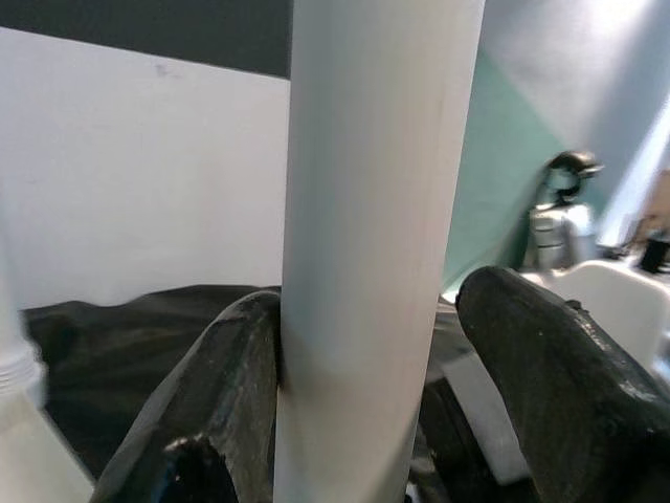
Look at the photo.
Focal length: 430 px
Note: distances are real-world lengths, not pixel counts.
I'm wondering how far the spot at (341, 283) is from the spot at (277, 475).
Answer:
About 5.5 cm
Compute the depth of the spot at (353, 22) in camera coordinates.
Answer:
About 6.4 cm
What's the camera depth reading for the spot at (341, 283)?
Answer:
About 7.5 cm
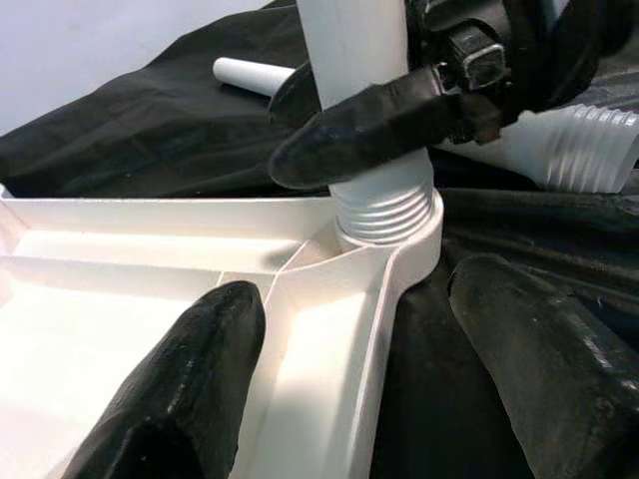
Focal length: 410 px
I'm wondering how far the spot at (515, 353) is from the spot at (579, 238).
Answer:
About 15.7 cm
Compute the depth of the spot at (515, 353) in camera coordinates.
Answer:
About 7.7 cm
What's the camera depth reading for the spot at (310, 208)?
Answer:
About 22.0 cm
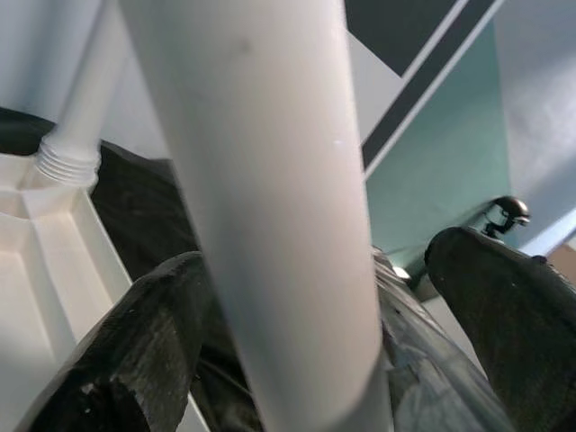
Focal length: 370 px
I'm wondering how far the spot at (168, 300) is from the spot at (240, 248).
Answer:
About 2.1 cm
Compute the depth of the spot at (276, 151) in camera coordinates.
Answer:
About 5.5 cm
What's the camera depth reading for the spot at (536, 404)?
Answer:
About 6.2 cm
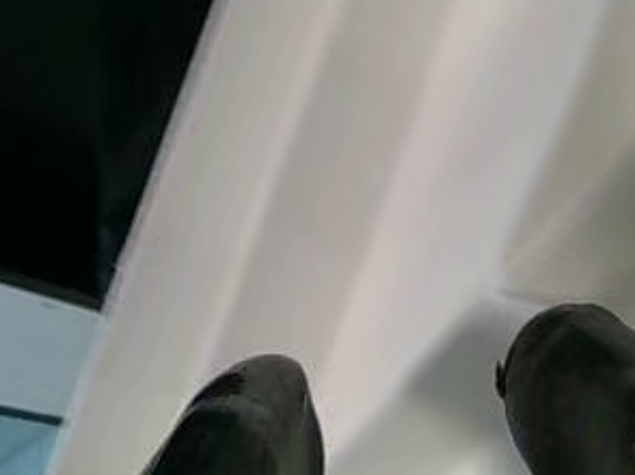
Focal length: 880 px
I'm wondering how far the spot at (625, 411) is from the spot at (353, 307).
Answer:
About 12.5 cm
Compute the depth of the spot at (296, 24) in camera coordinates.
Answer:
About 22.0 cm
What's the camera depth reading for the spot at (573, 329)?
Answer:
About 9.4 cm
